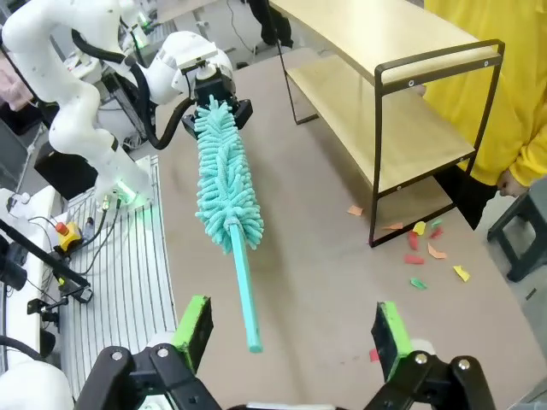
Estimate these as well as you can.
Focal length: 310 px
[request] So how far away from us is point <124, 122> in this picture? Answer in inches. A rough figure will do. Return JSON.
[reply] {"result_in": 91}
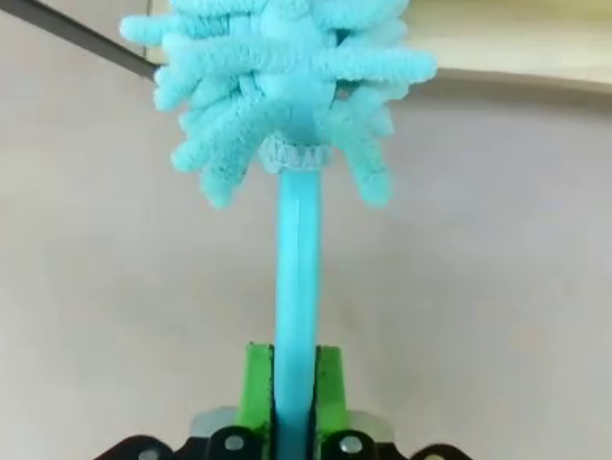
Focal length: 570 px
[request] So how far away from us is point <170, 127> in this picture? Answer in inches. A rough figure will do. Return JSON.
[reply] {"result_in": 15}
